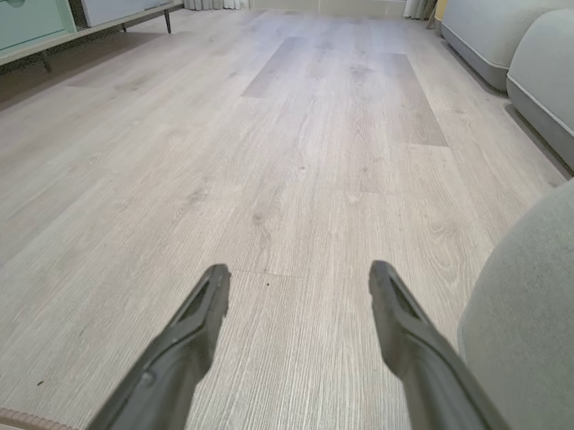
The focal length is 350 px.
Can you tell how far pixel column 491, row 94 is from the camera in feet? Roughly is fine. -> 5
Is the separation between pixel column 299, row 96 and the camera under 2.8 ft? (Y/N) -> N
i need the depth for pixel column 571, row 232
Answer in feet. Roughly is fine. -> 1
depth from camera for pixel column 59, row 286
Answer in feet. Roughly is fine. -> 2
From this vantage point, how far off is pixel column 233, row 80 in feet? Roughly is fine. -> 5
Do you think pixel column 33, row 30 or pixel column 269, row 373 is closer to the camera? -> pixel column 269, row 373
